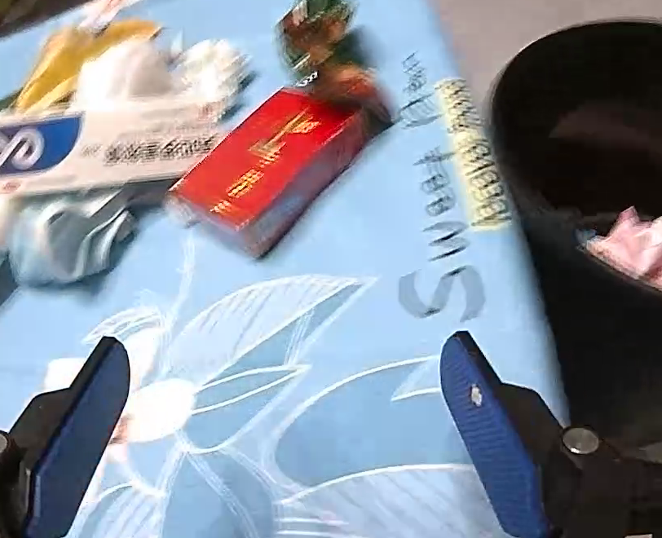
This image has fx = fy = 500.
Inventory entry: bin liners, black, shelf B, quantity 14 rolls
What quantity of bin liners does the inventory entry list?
The entry lists 14 rolls of bin liners.
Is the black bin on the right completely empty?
No, there is something pink in it.
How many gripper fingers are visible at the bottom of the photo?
Two gripper fingers are visible.
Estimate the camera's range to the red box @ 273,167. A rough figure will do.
Approx. 230 millimeters
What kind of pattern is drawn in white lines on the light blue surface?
It is a floral pattern with petals and leaves.
